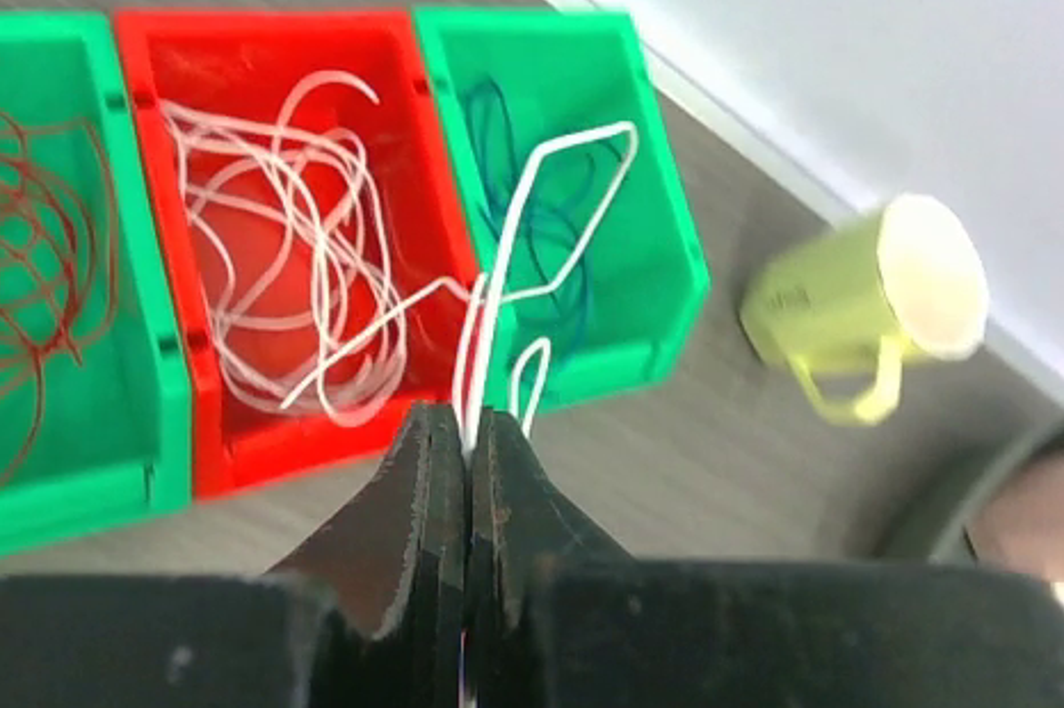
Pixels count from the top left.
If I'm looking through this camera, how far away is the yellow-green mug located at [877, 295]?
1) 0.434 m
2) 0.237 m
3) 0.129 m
1) 0.434 m

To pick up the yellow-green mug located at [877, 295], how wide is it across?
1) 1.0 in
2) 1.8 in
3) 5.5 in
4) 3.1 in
4) 3.1 in

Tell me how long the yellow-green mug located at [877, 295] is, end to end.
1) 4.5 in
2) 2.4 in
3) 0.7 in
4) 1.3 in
1) 4.5 in

